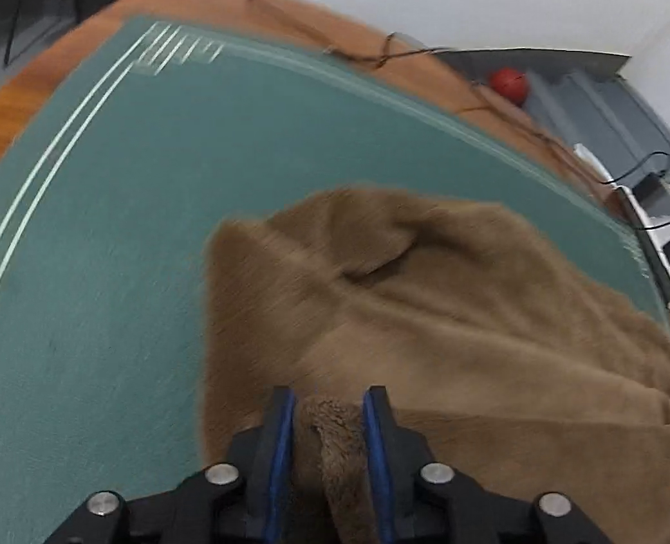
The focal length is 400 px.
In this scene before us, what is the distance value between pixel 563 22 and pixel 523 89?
46.7 cm

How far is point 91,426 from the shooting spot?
0.409 feet

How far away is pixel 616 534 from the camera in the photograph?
6.35 inches

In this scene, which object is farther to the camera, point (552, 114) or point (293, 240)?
point (552, 114)

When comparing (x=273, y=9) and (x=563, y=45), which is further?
(x=563, y=45)

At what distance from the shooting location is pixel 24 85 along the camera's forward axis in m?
0.201

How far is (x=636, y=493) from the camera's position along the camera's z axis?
0.623ft

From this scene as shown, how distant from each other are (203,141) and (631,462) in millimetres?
376

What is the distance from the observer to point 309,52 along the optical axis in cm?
36.0

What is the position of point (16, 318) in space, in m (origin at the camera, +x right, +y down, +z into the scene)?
(-0.139, 0.018, 0.131)

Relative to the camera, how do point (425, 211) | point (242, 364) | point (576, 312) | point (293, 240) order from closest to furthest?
point (242, 364), point (293, 240), point (425, 211), point (576, 312)

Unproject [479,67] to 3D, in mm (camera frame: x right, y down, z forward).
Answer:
(726, -1041, 1714)

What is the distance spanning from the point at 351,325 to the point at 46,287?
0.463 feet

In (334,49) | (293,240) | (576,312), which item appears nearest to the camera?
(293,240)

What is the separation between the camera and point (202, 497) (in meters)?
0.066

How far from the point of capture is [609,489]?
18.4 cm

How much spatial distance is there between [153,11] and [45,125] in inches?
8.53

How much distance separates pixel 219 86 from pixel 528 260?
259 mm

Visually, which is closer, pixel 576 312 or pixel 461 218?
pixel 461 218

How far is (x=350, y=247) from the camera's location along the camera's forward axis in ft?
0.595

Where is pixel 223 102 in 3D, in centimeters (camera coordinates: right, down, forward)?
(-8.0, -12.4, 26.1)

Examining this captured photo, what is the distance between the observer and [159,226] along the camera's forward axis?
187mm

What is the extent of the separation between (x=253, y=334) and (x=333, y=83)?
0.934 ft
